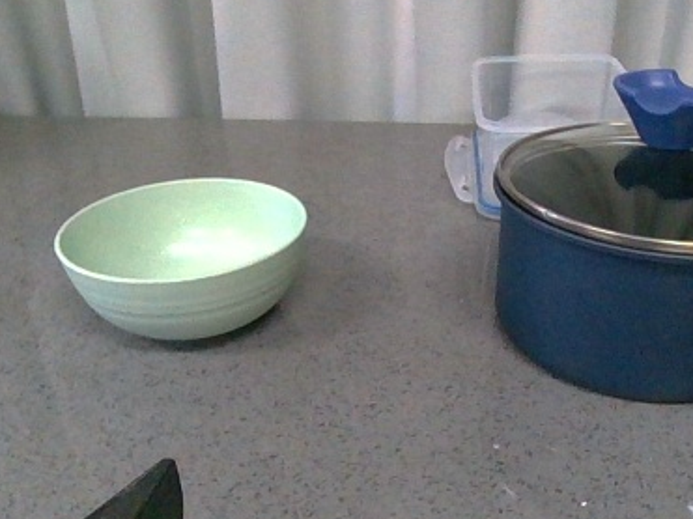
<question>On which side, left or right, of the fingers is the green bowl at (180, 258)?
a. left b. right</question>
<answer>a.</answer>
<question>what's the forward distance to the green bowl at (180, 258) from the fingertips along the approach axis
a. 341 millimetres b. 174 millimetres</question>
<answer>a.</answer>
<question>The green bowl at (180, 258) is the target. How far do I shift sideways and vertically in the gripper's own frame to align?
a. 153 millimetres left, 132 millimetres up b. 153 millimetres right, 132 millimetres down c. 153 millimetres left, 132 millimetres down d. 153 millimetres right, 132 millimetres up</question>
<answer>c.</answer>
